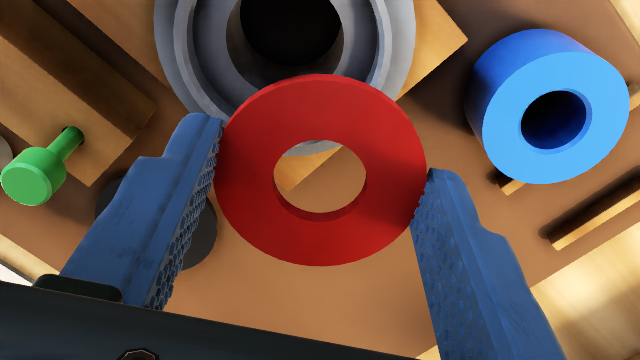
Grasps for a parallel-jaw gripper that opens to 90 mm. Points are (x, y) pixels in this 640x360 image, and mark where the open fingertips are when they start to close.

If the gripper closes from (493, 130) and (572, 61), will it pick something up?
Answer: No

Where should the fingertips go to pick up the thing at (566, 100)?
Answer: [[459, 156], [613, 29]]

